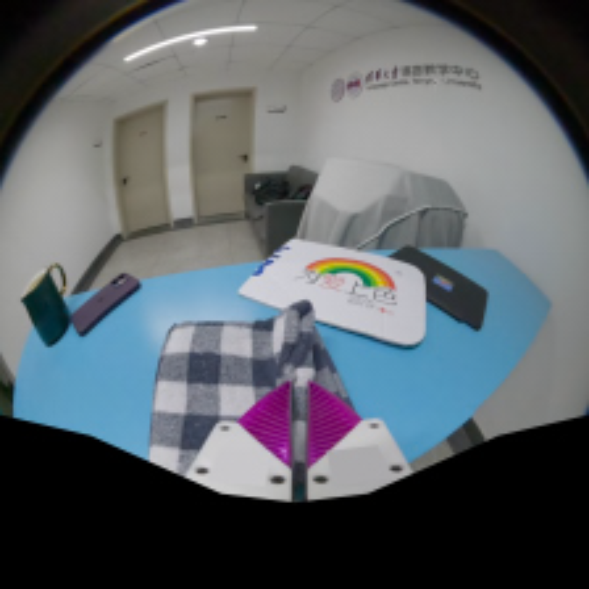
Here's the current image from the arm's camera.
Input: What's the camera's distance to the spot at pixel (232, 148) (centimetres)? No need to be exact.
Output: 286
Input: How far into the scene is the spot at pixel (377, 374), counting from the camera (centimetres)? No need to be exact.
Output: 25
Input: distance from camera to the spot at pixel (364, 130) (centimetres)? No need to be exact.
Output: 150
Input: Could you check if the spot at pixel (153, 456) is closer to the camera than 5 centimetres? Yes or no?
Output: no
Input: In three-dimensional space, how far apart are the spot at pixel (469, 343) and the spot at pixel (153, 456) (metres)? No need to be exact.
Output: 0.43
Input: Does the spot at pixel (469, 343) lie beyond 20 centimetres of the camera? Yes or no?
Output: yes
